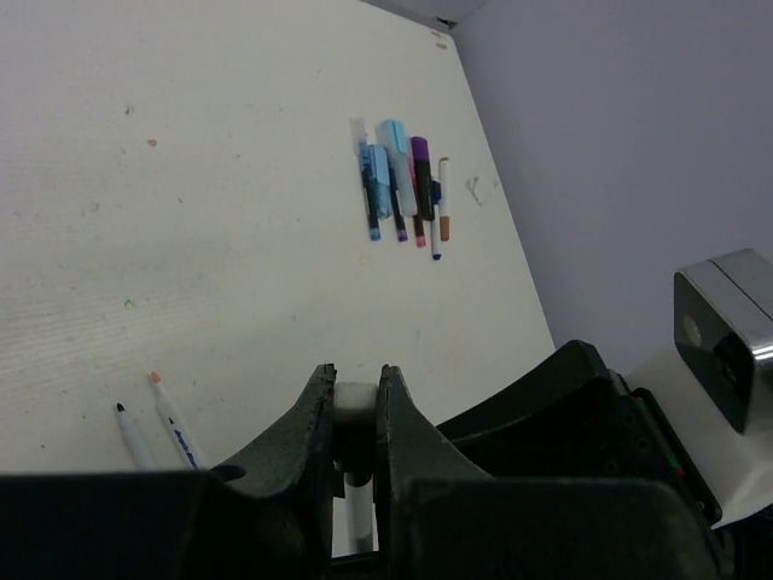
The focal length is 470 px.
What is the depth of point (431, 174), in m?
0.607
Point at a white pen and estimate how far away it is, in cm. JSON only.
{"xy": [143, 458], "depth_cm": 29.4}
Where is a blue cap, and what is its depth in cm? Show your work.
Pixel: (393, 129)
Edge pixels: (390, 120), (398, 152)
Span in pixels = √((398 - 390)² + (152 - 120)²) = 33 px
Physical span ≈ 4.0 cm
Distance from the camera = focal length · physical span / span in pixels = 470 · 4.0 / 33 = 57.0 cm
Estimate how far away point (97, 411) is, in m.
0.284
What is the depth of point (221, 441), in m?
0.333
